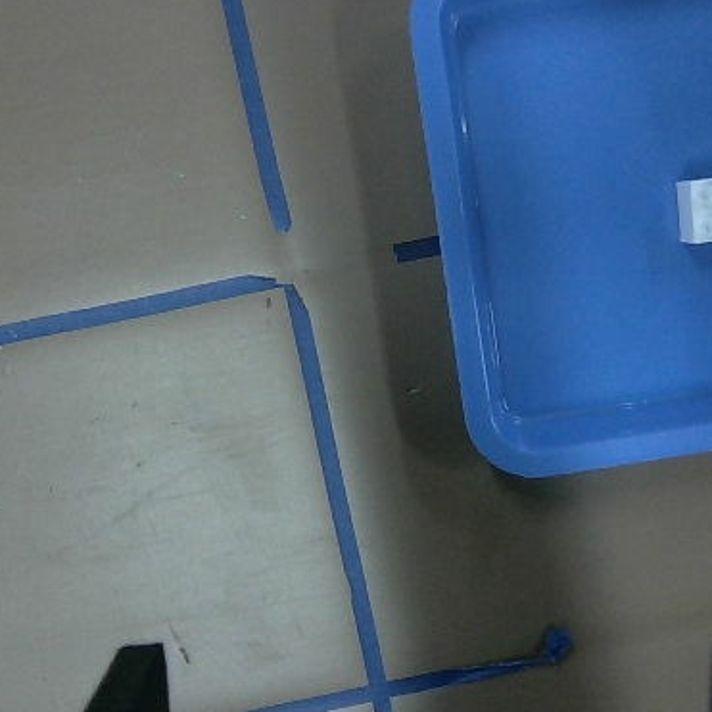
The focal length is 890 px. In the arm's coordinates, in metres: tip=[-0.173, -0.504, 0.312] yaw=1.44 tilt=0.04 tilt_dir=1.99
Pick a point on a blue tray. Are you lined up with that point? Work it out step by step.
Blue tray: pixel (611, 60)
Spot straight below the gripper: (381, 385)
Error right in the image ~ 0.124 m
Error up in the image ~ 0.168 m
Image right, in the arm's axes = (cos(yaw), sin(yaw)) = (cos(1.44), sin(1.44)) = (0.130, 0.991)
Image up, in the arm's axes = (-sin(yaw), cos(yaw)) = (-0.991, 0.130)
Move = error right * image right + error up * image up = 0.124 * (0.130, 0.991) + 0.168 * (-0.991, 0.130) = (-0.150, 0.145) m
Goal = tip + move = (-0.173, -0.504) + (-0.150, 0.145) = (-0.323, -0.359) m
Distance to move = sqrt((-0.150)**2 + 0.145**2) = 0.209 m
Lined up (within 0.02 m)? 0.209 >= 0.02, so no
